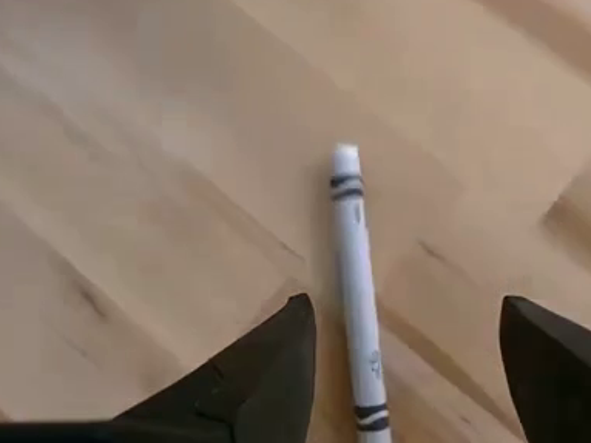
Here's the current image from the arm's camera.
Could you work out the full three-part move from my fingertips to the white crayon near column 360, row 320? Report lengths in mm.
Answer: left: 13; down: 15; forward: 23
